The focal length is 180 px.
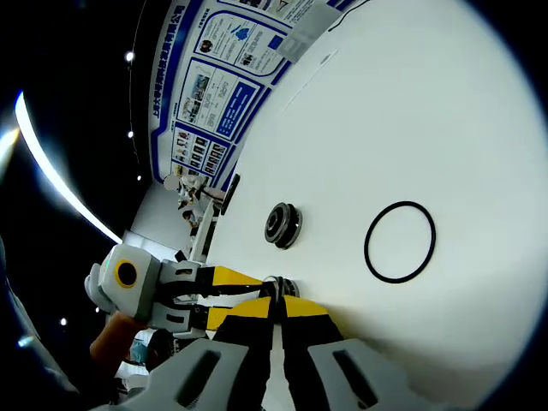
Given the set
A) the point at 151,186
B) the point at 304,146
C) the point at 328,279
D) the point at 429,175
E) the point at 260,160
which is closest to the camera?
the point at 429,175

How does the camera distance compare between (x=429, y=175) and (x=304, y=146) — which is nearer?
(x=429, y=175)

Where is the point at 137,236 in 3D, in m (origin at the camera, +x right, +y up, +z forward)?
(-3.256, -0.561, 3.276)

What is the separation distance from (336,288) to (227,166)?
10.561 feet

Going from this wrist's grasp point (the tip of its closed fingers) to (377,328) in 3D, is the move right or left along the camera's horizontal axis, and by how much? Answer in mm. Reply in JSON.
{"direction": "right", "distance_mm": 46}

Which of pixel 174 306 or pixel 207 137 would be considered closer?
pixel 174 306

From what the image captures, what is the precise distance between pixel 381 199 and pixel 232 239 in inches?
13.78

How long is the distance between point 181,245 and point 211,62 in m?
3.635

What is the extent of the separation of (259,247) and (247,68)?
2.161 m

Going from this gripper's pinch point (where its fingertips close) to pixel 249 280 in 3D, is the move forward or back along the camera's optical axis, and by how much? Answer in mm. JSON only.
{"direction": "forward", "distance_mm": 21}

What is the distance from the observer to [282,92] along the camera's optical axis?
0.618 meters

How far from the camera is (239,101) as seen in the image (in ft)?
6.461

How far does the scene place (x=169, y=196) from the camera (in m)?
3.851

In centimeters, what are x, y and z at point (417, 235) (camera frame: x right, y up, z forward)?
(6.8, -1.1, 6.9)

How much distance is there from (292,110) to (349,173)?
31.0 cm

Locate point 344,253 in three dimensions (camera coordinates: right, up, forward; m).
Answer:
(0.044, -0.026, 0.111)

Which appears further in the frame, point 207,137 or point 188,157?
point 188,157

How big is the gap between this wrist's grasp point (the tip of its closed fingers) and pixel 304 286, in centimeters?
1.9

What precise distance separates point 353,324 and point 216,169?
3393mm

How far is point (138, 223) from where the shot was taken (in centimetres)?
336.6

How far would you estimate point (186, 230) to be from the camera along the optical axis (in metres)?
3.822

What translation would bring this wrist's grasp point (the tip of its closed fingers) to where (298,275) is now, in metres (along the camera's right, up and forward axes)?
(0.013, 0.010, 0.019)

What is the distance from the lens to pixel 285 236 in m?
0.167

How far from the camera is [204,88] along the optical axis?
1.787 metres

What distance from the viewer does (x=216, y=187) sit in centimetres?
361.7

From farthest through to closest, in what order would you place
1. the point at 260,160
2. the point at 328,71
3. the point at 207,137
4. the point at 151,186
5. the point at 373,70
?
the point at 151,186
the point at 207,137
the point at 260,160
the point at 328,71
the point at 373,70

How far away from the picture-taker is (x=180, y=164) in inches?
122.89
